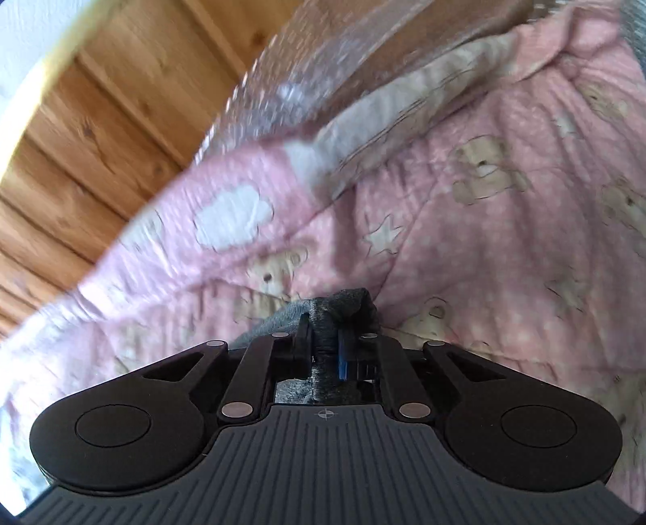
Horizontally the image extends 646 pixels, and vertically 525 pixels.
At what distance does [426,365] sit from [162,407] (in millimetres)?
71

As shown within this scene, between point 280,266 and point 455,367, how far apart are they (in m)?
0.131

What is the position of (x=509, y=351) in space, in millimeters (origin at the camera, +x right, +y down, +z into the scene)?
(83, 42, 115)

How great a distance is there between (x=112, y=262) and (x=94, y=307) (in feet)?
0.191

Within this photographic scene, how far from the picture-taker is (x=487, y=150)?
168 mm

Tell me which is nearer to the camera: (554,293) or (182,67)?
(554,293)

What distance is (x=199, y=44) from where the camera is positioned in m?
0.146

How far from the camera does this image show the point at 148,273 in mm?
195

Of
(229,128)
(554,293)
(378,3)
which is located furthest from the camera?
(229,128)

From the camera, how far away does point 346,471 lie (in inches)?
1.64

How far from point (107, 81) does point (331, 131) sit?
0.164 metres

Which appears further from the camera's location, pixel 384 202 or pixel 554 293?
pixel 384 202

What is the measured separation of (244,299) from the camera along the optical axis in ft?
0.620

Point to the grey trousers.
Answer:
(343, 311)

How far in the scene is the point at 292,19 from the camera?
151 millimetres

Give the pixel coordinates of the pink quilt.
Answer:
[464,250]

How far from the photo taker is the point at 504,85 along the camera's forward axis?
169mm

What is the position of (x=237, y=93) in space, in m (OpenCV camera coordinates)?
(-0.064, -0.116, 0.181)

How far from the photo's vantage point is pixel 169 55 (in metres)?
0.144
